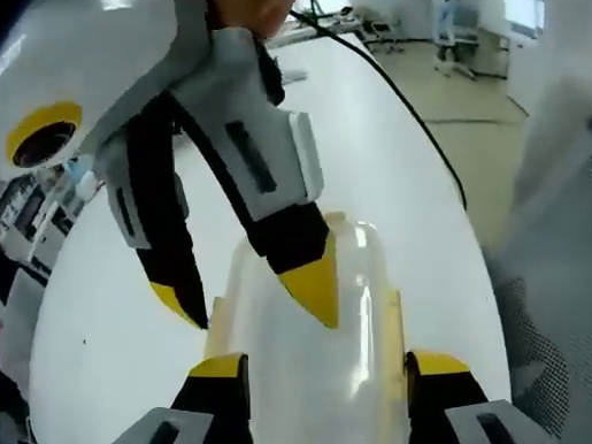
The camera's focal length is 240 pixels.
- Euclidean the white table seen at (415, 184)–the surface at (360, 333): 7 inches
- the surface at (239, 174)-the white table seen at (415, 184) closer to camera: the surface at (239, 174)
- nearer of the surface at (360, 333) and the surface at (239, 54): the surface at (239, 54)
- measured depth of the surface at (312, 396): 6 inches
